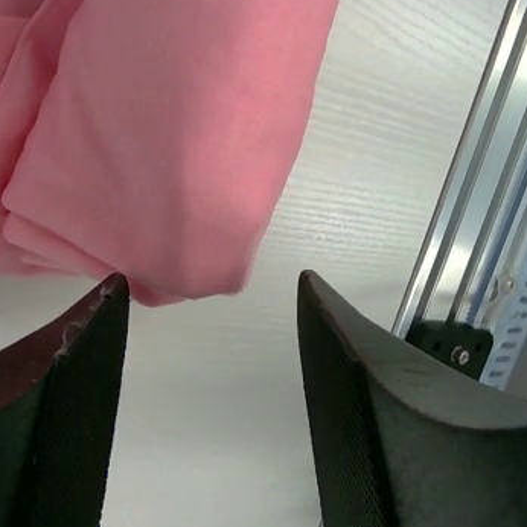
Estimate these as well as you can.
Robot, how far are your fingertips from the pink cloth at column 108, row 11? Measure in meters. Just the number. 0.078
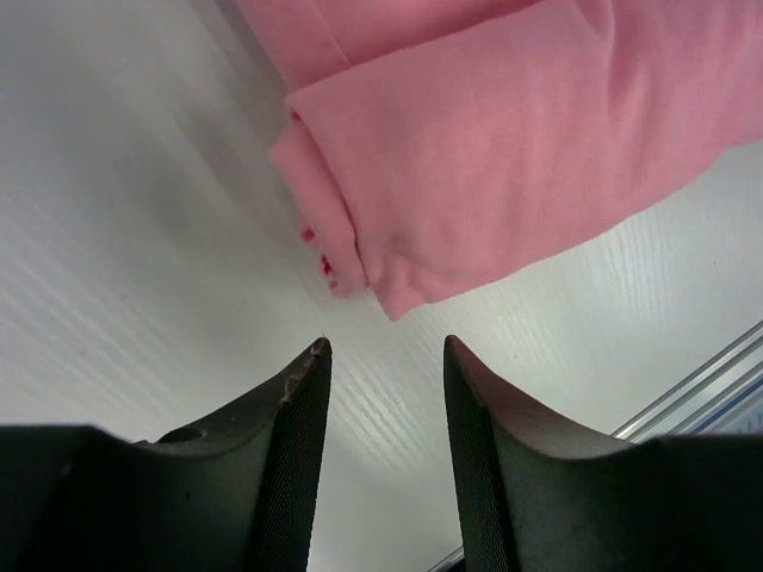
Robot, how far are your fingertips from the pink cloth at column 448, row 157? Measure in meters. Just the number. 0.061
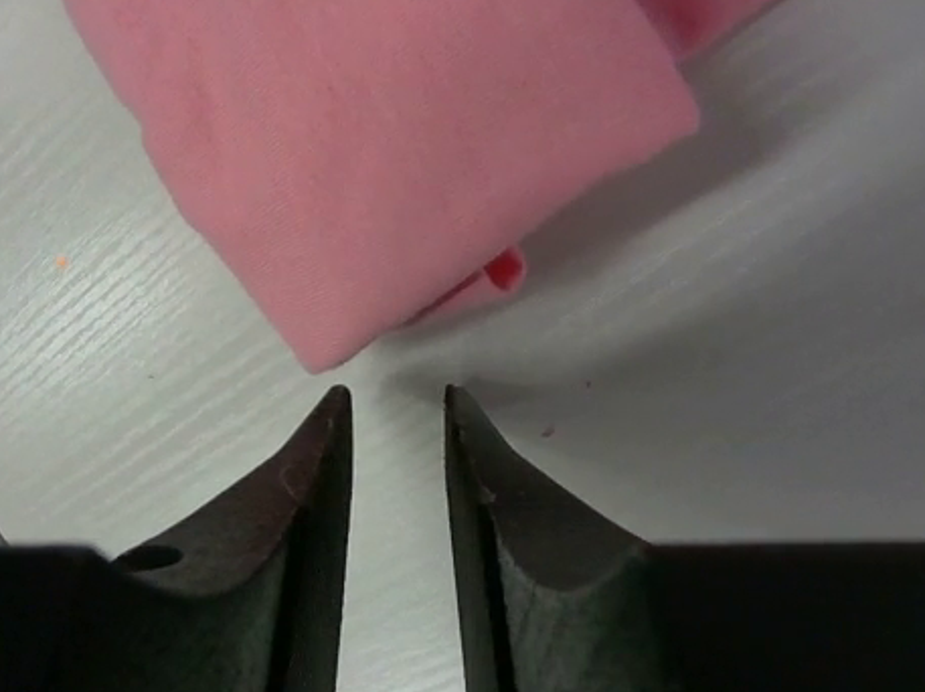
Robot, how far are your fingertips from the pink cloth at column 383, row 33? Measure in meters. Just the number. 0.071
